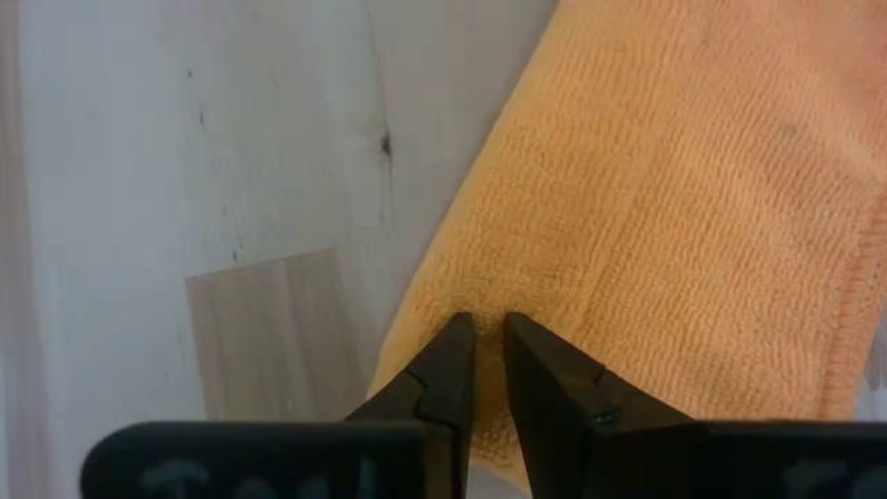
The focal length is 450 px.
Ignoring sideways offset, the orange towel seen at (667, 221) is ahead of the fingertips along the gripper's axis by 2 centimetres.
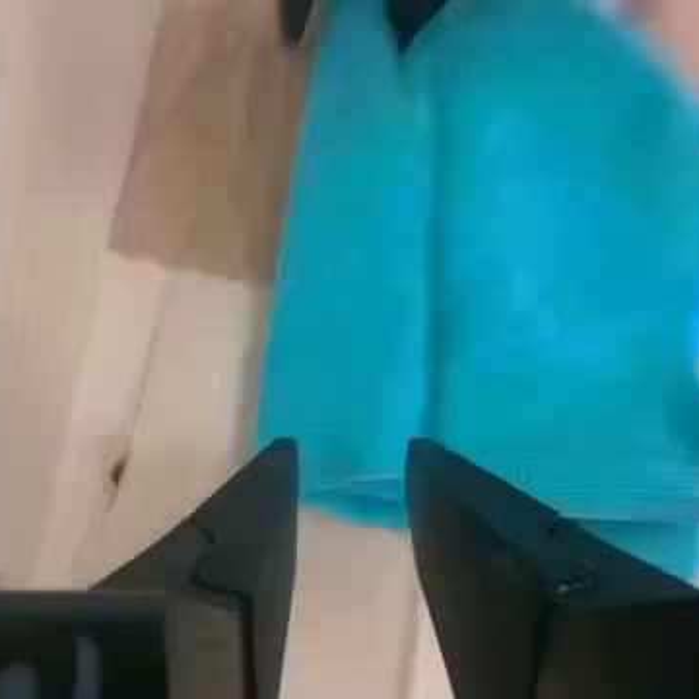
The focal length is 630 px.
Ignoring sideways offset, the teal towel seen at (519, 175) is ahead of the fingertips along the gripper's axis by 8 centimetres.
